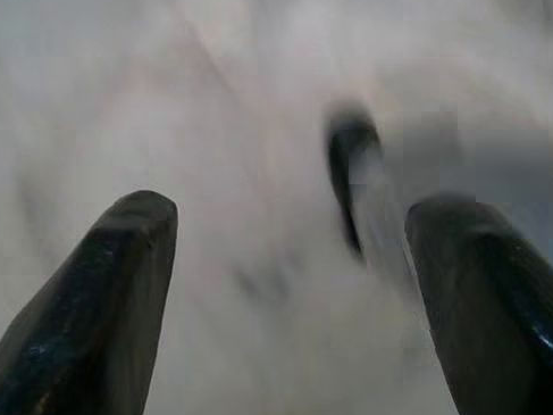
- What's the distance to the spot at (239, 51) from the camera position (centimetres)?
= 60.1
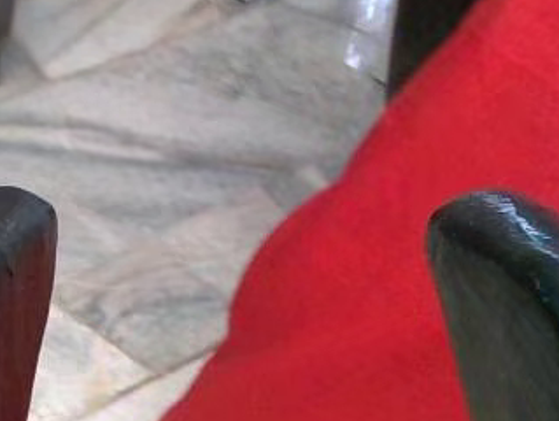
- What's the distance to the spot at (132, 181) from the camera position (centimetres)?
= 81.0
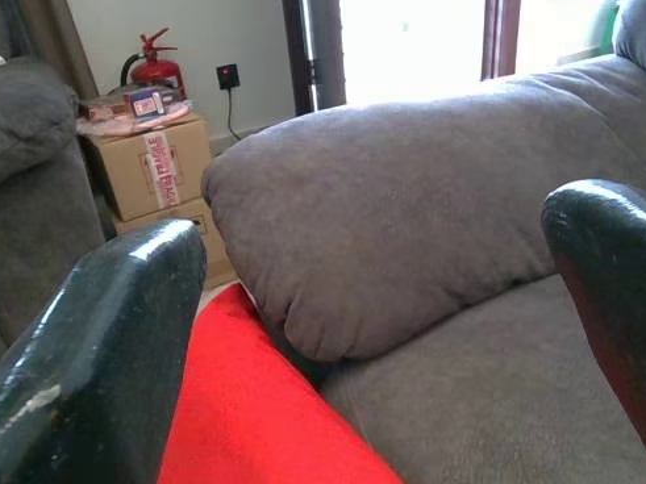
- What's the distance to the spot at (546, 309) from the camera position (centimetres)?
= 46.3
